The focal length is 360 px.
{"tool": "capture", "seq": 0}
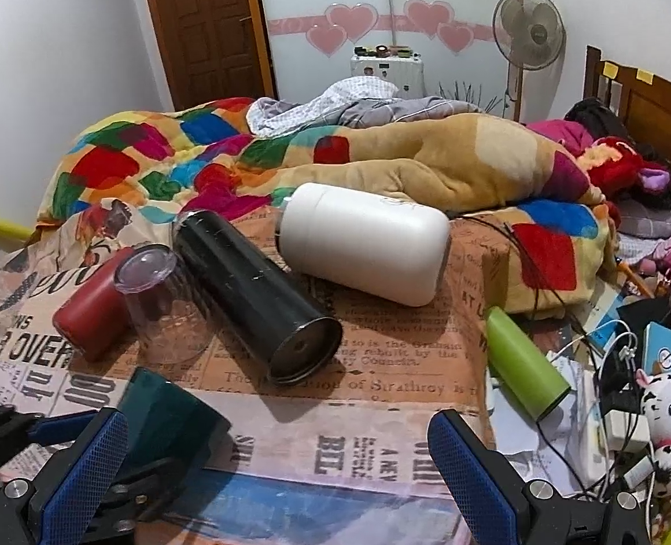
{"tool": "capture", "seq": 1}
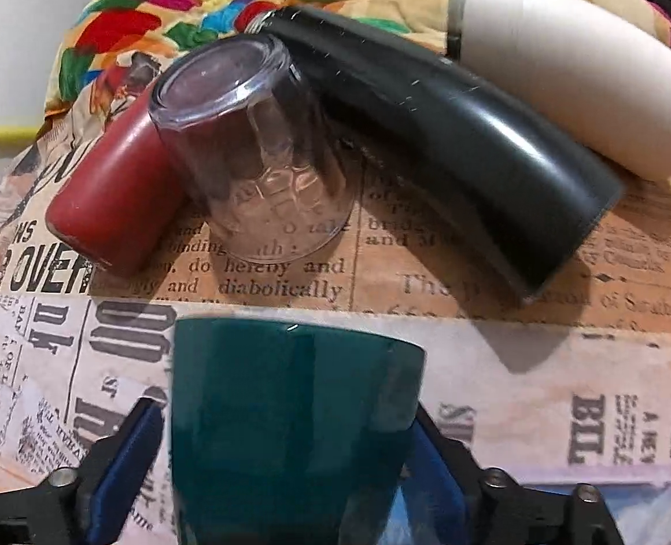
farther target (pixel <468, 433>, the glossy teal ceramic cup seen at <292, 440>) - Pixel <468, 433>
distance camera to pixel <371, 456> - 3.1 inches
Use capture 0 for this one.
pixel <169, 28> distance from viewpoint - 81.2 inches
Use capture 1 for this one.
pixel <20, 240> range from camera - 8.9 inches
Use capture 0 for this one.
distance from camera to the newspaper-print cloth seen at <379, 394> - 9.8 inches
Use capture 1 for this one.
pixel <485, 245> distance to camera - 4.5 inches
